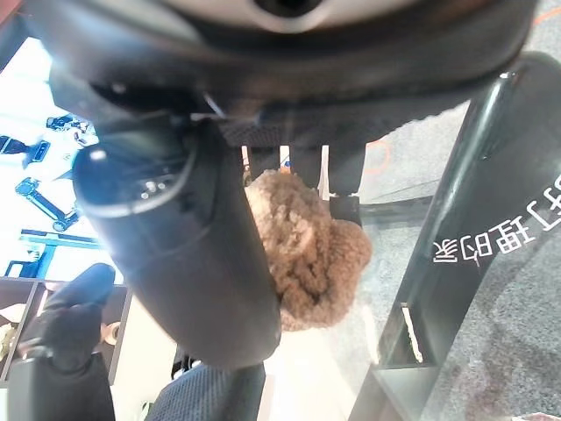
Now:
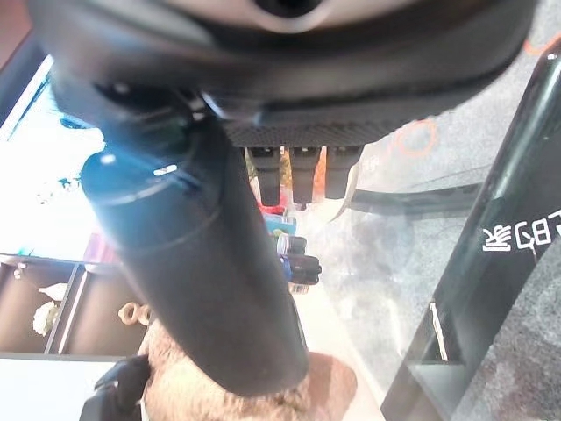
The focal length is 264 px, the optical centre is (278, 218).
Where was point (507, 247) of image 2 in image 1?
[455, 259]
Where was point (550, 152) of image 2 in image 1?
[489, 170]
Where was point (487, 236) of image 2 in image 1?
[437, 248]
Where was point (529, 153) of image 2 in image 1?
[471, 171]
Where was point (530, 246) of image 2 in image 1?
[474, 257]
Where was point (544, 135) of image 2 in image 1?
[483, 154]
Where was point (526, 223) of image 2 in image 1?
[470, 236]
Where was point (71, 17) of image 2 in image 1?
on the gripper
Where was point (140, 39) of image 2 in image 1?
on the gripper
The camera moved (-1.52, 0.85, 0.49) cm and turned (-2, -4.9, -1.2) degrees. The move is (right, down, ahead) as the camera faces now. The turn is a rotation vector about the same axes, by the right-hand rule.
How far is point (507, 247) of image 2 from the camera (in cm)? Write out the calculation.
In image 1: (455, 259)
Lens distortion: small
Without the rotation = (455, 259) rotated by (2, 4.9, 1.2) degrees = (488, 256)
Disparity in x = 488 − 507 = -19 px
Pixels from centre = 488 − 278 = 210 px
Depth = (focal length × move right − pixels from centre × move ahead) ÷ disparity = (264 × (-1.52) − 210 × 0.49) ÷ (-19) = (-401.28 − 102.9) ÷ (-19) = -504.18 ÷ (-19) = 26.5 cm
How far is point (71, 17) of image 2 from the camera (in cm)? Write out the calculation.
In image 1: it moves with the camera, so can't triangulate
Depth by eye ≈ 4.2 cm
